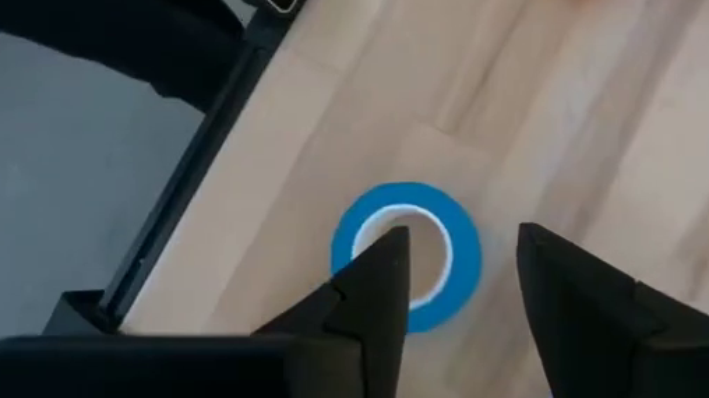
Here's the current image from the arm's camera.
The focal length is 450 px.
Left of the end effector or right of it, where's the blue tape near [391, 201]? Left
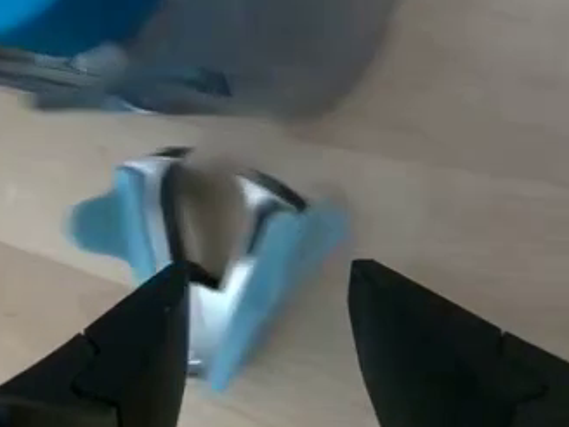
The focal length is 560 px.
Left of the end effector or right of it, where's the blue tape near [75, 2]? Left
